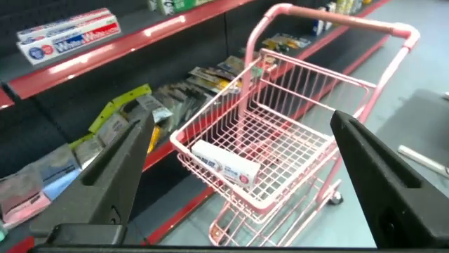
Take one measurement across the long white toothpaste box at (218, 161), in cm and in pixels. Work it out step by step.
True size ≈ 19.4 cm
Edge pixels: (191, 150), (256, 177)
Apparent size = sqrt((256 - 191)^2 + (177 - 150)^2) = 70 px
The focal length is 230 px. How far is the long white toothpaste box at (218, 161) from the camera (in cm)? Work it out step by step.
Distance from the camera = focal length * true size / apparent size = 230 * 19.4 / 70 = 63.7 cm
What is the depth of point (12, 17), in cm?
67.9
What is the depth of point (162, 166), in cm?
113.6
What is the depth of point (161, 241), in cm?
112.5
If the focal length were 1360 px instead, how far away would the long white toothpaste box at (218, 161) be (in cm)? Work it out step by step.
Distance from the camera = focal length * true size / apparent size = 1360 * 19.4 / 70 = 376.9 cm
